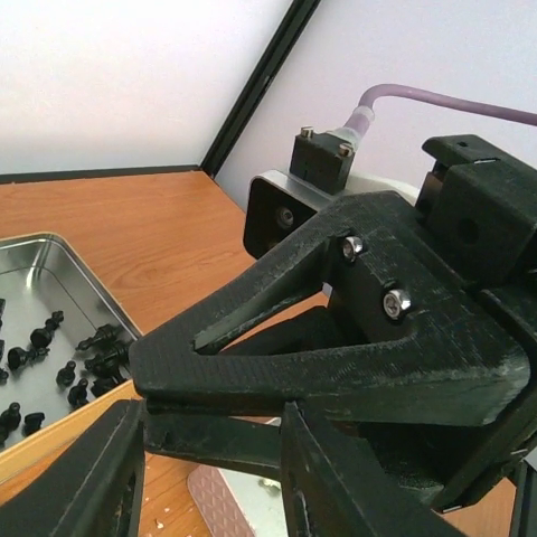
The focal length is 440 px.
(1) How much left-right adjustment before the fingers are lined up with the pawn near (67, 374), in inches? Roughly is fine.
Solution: left: 5
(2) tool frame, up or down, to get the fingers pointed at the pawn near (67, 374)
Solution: down
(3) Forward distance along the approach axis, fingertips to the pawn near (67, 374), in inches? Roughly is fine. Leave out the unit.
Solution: 9
